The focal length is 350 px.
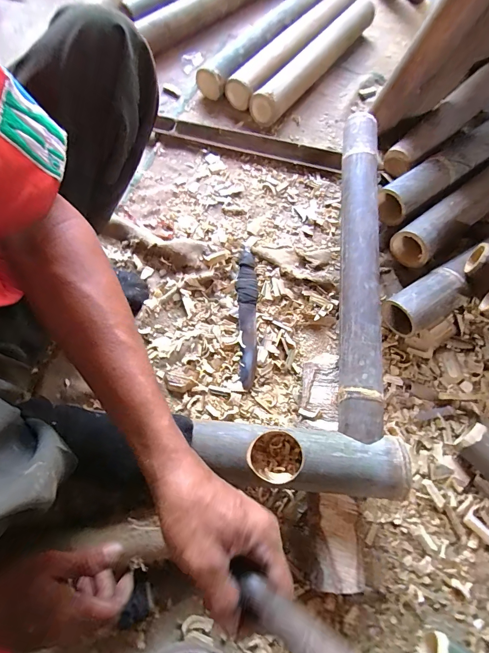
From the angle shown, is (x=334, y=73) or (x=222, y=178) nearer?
(x=222, y=178)

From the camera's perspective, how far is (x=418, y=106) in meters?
0.74

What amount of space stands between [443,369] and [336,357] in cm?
21.4

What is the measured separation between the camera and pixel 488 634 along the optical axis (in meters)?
0.51

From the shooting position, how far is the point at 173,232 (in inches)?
27.37

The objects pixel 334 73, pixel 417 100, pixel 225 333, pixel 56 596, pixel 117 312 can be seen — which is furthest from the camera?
pixel 334 73

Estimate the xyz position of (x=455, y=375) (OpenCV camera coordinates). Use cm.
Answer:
(38.0, 8.8, 62.5)

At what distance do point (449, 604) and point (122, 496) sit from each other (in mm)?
510

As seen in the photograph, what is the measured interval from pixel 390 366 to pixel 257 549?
45.7 cm

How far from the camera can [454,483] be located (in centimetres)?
56.7

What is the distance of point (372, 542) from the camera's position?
1.787ft

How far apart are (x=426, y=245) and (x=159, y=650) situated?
0.76m

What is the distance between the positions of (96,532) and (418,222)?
0.72m

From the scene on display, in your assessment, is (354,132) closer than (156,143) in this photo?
Yes

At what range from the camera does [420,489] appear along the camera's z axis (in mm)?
566

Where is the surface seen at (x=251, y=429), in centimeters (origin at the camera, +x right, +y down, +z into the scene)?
(1.0, 14.6, 49.8)

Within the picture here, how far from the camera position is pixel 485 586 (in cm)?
52.9

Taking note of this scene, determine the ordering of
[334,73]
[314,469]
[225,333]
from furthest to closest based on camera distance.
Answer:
[334,73], [225,333], [314,469]

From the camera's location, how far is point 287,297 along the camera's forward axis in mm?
663

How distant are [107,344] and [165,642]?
461 millimetres

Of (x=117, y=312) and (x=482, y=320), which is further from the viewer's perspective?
(x=482, y=320)

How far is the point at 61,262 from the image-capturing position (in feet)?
0.94

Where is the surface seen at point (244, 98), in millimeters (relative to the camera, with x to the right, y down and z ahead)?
(0, -523, 785)
